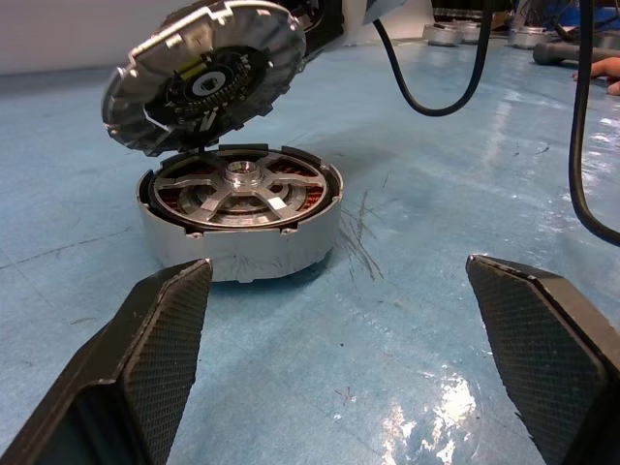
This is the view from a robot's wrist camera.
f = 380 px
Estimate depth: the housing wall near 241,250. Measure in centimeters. ~15.6 cm
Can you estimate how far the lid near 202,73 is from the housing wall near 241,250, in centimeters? ~7.3 cm
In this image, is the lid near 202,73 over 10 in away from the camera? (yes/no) no
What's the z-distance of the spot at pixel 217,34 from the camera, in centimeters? ~13.1 cm
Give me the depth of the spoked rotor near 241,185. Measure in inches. ~7.3 in
